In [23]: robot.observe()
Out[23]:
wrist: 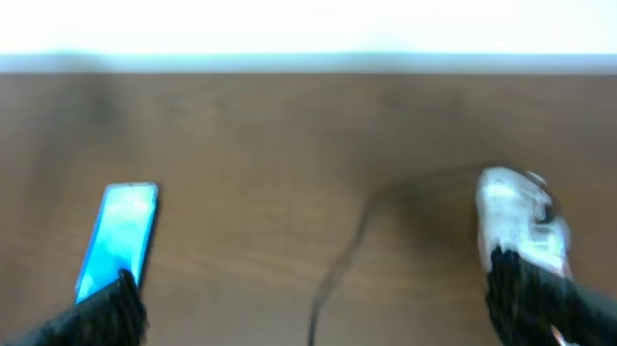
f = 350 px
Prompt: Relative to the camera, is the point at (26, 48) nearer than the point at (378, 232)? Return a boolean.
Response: false

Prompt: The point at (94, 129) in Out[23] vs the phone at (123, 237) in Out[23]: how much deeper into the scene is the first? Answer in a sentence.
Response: Measured from the camera, the point at (94, 129) in Out[23] sits behind the phone at (123, 237) in Out[23] by 99 millimeters.

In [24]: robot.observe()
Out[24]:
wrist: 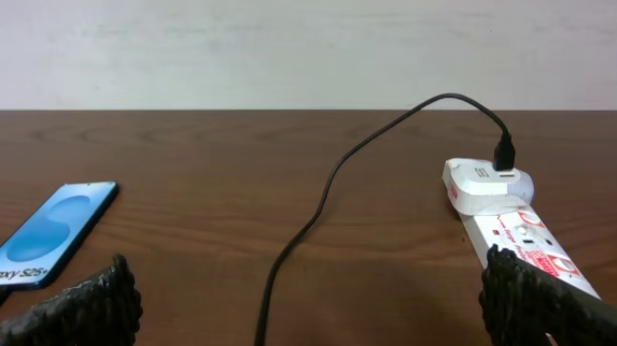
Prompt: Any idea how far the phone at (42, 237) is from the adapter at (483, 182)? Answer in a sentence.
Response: Going straight from the phone at (42, 237) to the adapter at (483, 182) covers 432 millimeters.

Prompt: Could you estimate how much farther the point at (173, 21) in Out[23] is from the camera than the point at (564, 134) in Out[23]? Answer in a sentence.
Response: Taking the point at (564, 134) in Out[23] as the reference, the point at (173, 21) in Out[23] is farther away by 73 millimeters.

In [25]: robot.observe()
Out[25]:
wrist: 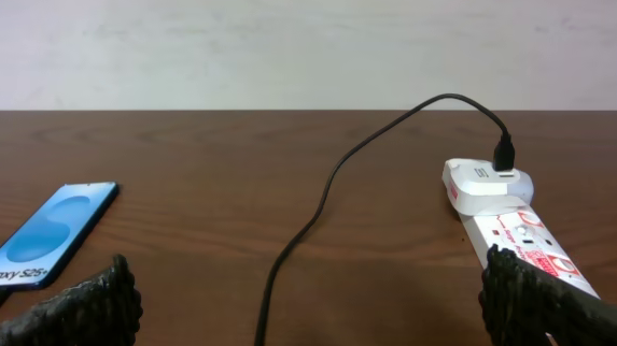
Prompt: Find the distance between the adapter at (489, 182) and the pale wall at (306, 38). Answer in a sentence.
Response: Taking depth into account, the adapter at (489, 182) and the pale wall at (306, 38) are 371 millimeters apart.

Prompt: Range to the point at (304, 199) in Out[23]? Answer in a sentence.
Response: The depth of the point at (304, 199) in Out[23] is 433 millimeters.

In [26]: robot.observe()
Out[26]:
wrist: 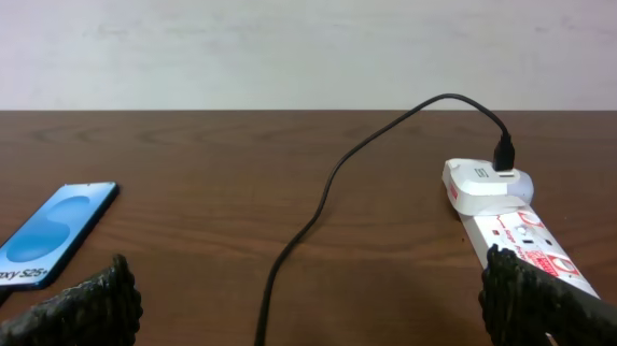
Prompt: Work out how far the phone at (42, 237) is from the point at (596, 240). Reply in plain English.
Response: Straight-line distance, the phone at (42, 237) to the point at (596, 240): 540 millimeters.

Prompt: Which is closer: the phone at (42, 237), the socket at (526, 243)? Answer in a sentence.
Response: Of the two, the phone at (42, 237) and the socket at (526, 243), the one nearest the camera is the socket.

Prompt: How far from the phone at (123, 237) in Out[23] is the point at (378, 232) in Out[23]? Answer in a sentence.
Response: A string stretched from the point at (378, 232) in Out[23] to the phone at (123, 237) in Out[23] would measure 305 millimeters.

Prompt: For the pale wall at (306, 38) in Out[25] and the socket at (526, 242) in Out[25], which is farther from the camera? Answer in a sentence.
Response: Between the pale wall at (306, 38) in Out[25] and the socket at (526, 242) in Out[25], the more distant from the lens is the pale wall.

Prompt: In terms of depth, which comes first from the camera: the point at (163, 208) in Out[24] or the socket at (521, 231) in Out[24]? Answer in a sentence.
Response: In the comparison between the point at (163, 208) in Out[24] and the socket at (521, 231) in Out[24], the closer to the camera is the socket at (521, 231) in Out[24].

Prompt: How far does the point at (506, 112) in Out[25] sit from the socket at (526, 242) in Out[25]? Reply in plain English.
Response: Straight-line distance, the socket at (526, 242) in Out[25] to the point at (506, 112) in Out[25]: 358 millimeters.

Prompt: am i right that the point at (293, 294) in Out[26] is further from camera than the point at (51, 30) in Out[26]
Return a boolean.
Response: false

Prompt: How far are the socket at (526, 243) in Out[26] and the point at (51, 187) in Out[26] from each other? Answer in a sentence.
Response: Measured point to point, the socket at (526, 243) in Out[26] and the point at (51, 187) in Out[26] are 537 millimeters apart.

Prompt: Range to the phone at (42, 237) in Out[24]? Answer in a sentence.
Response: Measured from the camera, the phone at (42, 237) in Out[24] is 348 millimeters away.

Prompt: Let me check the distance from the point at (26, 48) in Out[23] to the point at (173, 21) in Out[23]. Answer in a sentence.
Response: The direct distance between the point at (26, 48) in Out[23] and the point at (173, 21) in Out[23] works out to 314 millimeters.

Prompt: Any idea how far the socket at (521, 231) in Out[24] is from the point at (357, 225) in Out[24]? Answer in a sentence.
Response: The real-world distance between the socket at (521, 231) in Out[24] and the point at (357, 225) in Out[24] is approximately 146 millimeters.

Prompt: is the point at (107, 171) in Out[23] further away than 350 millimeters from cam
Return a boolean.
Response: true

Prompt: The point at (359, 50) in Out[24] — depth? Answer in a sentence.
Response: The distance between the lens and the point at (359, 50) in Out[24] is 560 millimeters.

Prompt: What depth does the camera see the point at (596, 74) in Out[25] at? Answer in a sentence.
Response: The point at (596, 74) in Out[25] sits 549 millimeters from the camera.

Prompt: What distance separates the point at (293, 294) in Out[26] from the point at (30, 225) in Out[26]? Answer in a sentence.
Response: Measured point to point, the point at (293, 294) in Out[26] and the point at (30, 225) in Out[26] are 297 millimeters apart.

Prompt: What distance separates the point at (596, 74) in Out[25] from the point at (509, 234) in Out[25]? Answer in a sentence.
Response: The direct distance between the point at (596, 74) in Out[25] and the point at (509, 234) in Out[25] works out to 431 millimeters.

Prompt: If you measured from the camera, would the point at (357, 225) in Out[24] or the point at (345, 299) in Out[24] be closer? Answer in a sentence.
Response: Measured from the camera, the closer of the point at (357, 225) in Out[24] and the point at (345, 299) in Out[24] is the point at (345, 299) in Out[24].

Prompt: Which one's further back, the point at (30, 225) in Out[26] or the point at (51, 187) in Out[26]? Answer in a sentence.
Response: Comparing the point at (30, 225) in Out[26] with the point at (51, 187) in Out[26], the object at greater depth is the point at (51, 187) in Out[26].

